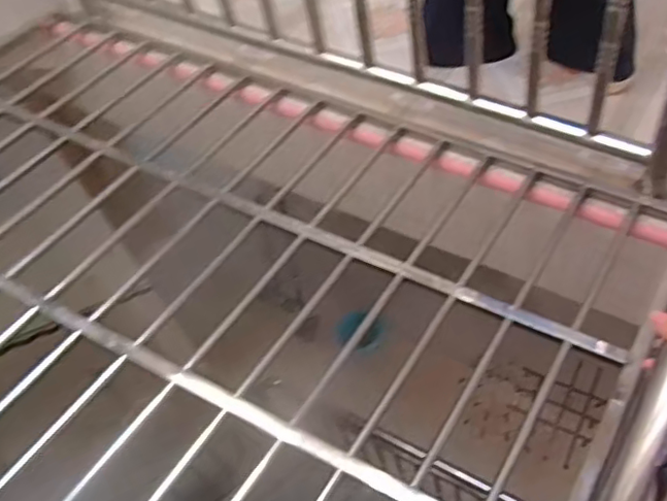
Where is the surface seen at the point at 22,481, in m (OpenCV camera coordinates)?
(-0.489, 0.379, 1.093)

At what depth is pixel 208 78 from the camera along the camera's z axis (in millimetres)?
1693

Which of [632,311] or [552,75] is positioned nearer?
[632,311]

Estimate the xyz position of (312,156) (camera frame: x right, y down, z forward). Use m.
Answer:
(-0.036, -0.231, 1.620)

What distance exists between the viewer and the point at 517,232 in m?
1.358

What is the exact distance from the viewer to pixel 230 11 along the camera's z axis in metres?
1.664

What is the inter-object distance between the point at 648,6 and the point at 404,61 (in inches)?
29.98

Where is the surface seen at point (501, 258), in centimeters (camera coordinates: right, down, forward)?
(39.2, 1.8, 139.5)

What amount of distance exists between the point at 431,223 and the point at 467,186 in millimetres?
135

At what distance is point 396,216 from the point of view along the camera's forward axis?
1.535 metres

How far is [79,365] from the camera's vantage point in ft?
3.950

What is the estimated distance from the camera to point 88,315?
1.256 metres

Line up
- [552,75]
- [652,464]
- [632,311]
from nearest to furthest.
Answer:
[652,464]
[632,311]
[552,75]

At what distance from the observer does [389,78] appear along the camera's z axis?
4.816ft

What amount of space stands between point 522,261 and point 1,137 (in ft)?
4.290

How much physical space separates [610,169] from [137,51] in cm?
125.7

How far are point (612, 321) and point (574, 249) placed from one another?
0.569ft

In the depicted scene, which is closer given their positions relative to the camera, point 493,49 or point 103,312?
point 103,312

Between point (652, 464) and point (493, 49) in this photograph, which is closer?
point (652, 464)

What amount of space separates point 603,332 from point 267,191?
36.04 inches

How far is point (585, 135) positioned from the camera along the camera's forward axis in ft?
4.056

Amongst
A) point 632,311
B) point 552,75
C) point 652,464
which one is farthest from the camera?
point 552,75

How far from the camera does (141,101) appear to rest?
6.361 ft
